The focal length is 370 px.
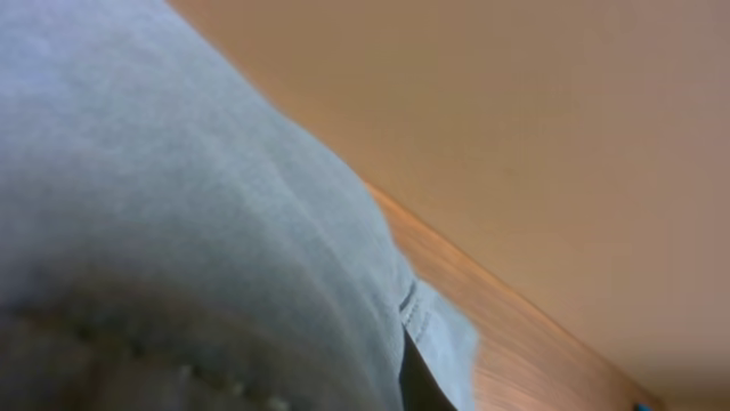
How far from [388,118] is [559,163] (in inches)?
6.31

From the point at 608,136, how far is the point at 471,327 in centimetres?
23.0

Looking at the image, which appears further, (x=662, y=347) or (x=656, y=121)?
(x=662, y=347)

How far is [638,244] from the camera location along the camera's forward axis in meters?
0.412

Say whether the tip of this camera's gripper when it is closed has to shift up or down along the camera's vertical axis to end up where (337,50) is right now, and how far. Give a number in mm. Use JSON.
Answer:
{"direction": "up", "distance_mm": 147}

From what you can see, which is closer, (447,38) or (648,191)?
(447,38)

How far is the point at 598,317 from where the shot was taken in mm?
560

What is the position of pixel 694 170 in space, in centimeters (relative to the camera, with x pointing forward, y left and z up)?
(32.1, -28.8, 3.2)

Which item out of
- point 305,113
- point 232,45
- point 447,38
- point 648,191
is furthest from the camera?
point 648,191

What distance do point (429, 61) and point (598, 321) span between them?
0.521m

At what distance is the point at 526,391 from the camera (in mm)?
439

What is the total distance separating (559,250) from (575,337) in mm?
285

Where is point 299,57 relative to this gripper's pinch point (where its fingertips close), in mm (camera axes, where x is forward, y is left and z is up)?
(181, 48, 145)

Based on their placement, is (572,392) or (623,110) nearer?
(623,110)

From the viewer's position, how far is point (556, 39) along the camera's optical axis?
246 mm

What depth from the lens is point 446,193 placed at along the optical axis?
0.378 meters

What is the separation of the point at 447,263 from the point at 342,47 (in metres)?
0.266

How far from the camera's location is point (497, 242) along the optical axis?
435 millimetres

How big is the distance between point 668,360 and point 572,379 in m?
0.262

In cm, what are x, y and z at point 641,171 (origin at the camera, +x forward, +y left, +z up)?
(32.8, -24.7, 3.1)

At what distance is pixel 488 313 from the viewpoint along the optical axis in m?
0.450

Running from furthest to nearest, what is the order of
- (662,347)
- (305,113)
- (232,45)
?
1. (662,347)
2. (305,113)
3. (232,45)

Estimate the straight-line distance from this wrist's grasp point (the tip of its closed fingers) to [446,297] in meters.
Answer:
0.321

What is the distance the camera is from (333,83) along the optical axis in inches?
11.47

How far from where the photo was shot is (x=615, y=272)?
1.511 ft

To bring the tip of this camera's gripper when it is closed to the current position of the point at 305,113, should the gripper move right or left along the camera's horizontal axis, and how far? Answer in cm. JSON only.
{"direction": "left", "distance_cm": 5.1}

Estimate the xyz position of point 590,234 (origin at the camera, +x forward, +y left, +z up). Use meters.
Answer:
(0.406, -0.248, -0.031)
